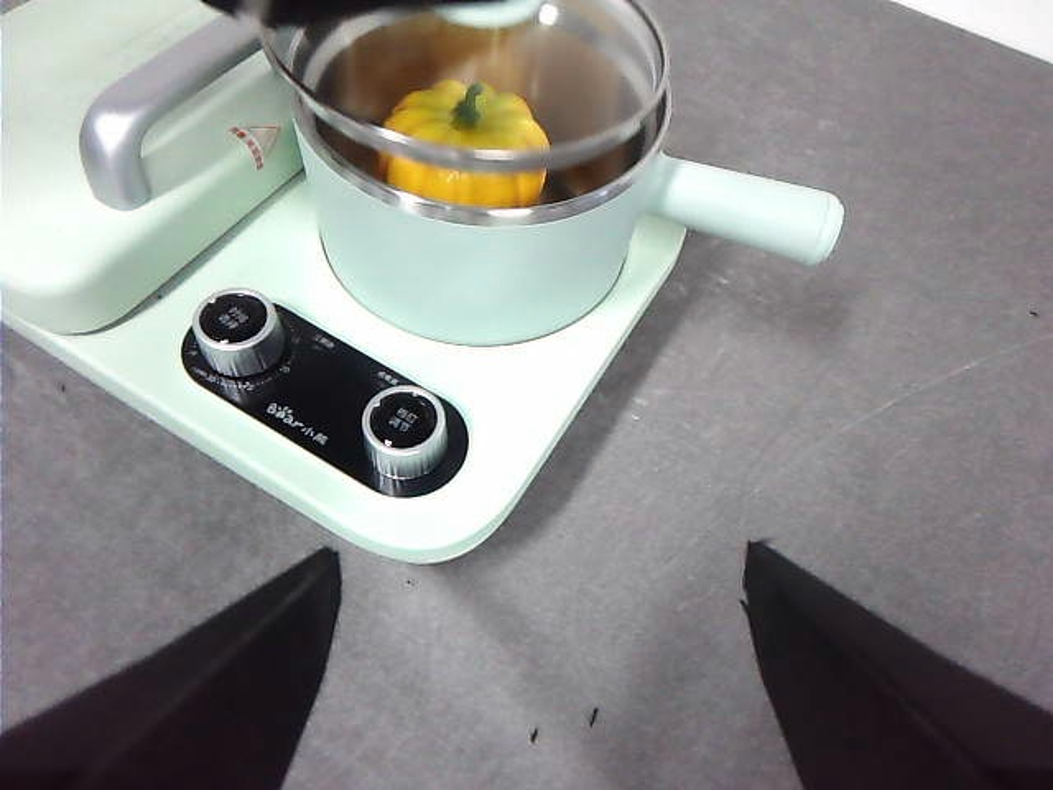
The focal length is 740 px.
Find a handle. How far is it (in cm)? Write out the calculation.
Position in the image: (780, 218)
Edge pixels: (660, 189), (837, 233)
Apparent size = √((837 - 660)² + (233 - 189)²) = 182 px
True size ≈ 7.7 cm
Distance from the camera = focal length · true size / apparent size = 740 · 7.7 / 182 = 31.3 cm
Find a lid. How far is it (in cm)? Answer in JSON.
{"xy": [510, 45], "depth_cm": 35.6}
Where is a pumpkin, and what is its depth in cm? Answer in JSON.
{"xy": [473, 116], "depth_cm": 34.4}
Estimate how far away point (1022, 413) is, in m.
0.42
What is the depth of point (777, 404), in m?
0.41
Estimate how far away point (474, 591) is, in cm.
33.8
